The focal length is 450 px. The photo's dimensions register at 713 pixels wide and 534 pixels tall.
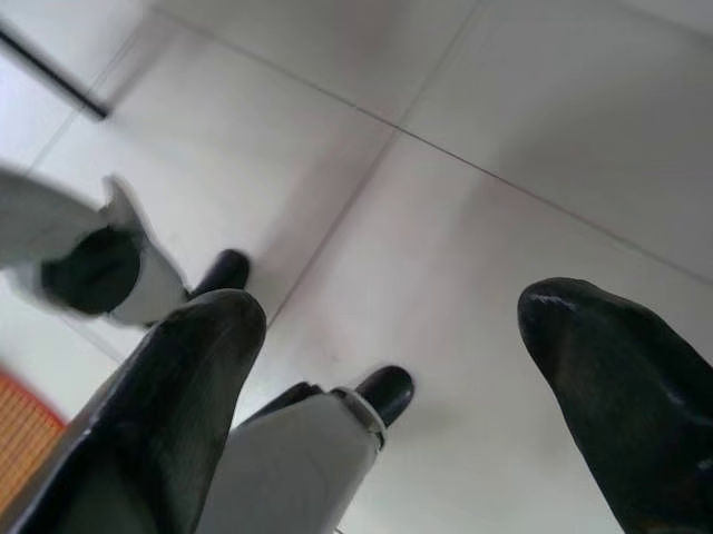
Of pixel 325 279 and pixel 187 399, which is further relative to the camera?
pixel 325 279

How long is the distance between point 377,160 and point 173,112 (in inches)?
16.06

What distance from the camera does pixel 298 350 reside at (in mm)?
656

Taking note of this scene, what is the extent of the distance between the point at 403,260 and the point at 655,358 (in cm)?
60.7

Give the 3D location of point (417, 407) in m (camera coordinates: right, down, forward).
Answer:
(0.085, 0.204, 0.617)

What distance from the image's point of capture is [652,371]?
63 millimetres

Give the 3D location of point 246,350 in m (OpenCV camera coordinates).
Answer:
(-0.023, 0.019, 0.095)

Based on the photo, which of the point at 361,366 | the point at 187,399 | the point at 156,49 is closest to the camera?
the point at 187,399

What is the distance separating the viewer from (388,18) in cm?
84.9

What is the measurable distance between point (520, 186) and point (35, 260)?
60.8cm

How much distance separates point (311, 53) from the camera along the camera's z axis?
2.778 feet

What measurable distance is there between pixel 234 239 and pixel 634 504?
71.0cm

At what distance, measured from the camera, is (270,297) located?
2.249 ft

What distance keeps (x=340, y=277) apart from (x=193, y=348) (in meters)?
0.608

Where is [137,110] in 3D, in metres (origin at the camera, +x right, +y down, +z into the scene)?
(-0.411, -0.281, 0.850)

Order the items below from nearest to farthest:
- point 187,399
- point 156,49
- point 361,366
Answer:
1. point 187,399
2. point 361,366
3. point 156,49

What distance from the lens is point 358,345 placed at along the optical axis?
647 millimetres

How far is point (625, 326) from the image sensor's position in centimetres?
7.1

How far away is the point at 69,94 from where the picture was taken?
83.5 centimetres

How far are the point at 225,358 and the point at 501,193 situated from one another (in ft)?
2.169

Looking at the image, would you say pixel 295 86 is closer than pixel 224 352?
No

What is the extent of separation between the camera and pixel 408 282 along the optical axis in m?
0.661

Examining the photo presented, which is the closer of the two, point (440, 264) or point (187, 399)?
point (187, 399)
